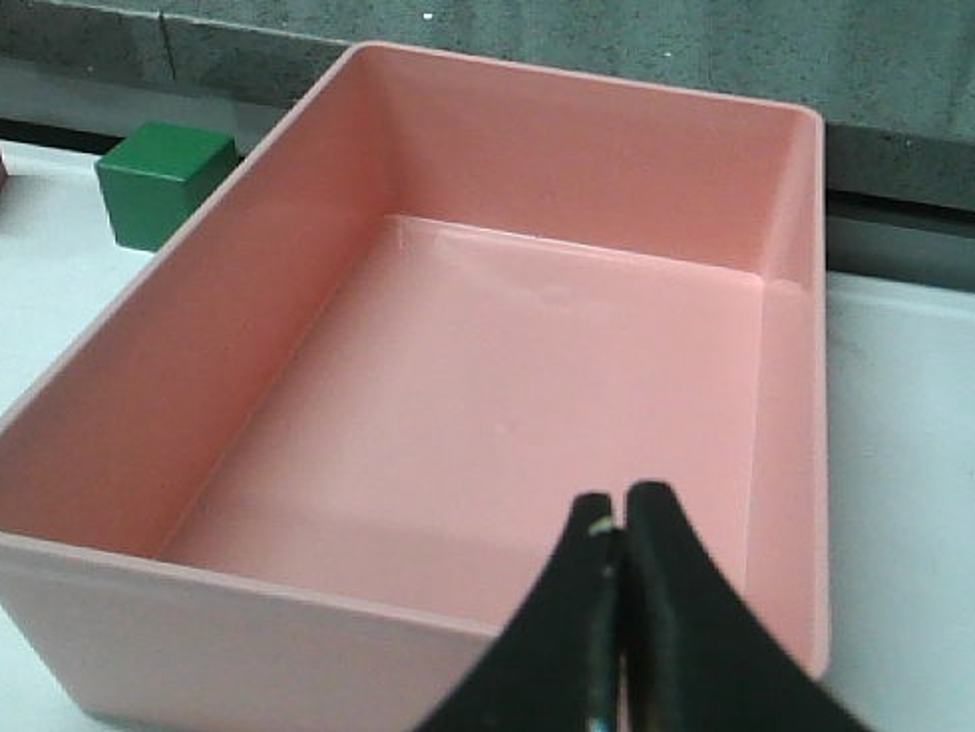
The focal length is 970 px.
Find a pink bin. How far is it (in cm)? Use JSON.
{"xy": [488, 289], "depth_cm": 50.8}
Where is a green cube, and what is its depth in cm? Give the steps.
Position in the image: (156, 178)
Endpoints: (112, 220), (203, 129)
Size in pixels = sqrt((203 - 112)**2 + (220 - 129)**2) = 129 px
Actual size ~ 6.6 cm
Depth = focal length * actual size / size in pixels = 970 * 6.6 / 129 = 49.6 cm
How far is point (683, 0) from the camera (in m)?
0.609
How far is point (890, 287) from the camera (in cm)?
54.5
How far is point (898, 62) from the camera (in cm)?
55.7
